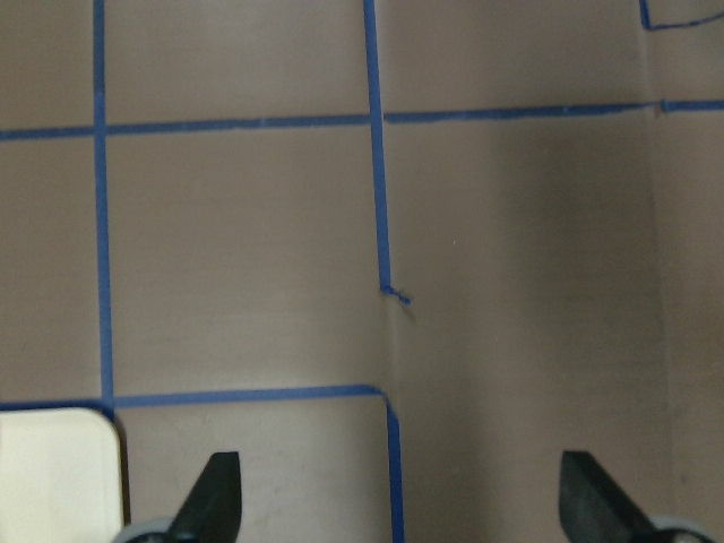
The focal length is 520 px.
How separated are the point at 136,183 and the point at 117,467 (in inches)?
9.50

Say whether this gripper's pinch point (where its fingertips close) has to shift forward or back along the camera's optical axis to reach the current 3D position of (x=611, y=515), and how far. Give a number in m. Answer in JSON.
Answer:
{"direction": "back", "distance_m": 0.044}

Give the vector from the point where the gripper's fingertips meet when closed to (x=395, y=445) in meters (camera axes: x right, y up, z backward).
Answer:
(0.014, -0.088, -0.286)

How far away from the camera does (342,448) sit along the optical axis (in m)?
0.445

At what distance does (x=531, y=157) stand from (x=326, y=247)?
196 millimetres

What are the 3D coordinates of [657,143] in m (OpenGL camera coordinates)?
(0.260, 0.116, -0.464)

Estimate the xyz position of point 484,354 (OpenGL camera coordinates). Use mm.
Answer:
(103, -70, -451)

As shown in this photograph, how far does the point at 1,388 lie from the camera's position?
0.444m

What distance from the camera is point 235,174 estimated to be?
0.457 m

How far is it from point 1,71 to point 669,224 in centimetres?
60.3

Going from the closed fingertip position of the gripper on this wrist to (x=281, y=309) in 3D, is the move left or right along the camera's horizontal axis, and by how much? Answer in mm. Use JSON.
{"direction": "left", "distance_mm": 84}

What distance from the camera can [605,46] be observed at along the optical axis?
0.469m

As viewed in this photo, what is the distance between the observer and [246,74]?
46.3 cm

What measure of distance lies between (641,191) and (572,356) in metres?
0.158

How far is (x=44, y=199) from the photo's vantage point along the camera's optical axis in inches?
17.86

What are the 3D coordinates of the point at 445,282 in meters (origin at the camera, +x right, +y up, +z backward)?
(0.069, -0.007, -0.454)

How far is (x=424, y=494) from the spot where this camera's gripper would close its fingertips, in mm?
315

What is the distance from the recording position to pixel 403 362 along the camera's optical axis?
0.450 meters

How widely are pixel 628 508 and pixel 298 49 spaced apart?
446 millimetres

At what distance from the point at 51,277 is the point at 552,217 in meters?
0.437

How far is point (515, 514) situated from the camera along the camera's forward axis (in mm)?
445

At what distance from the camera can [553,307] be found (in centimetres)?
45.4
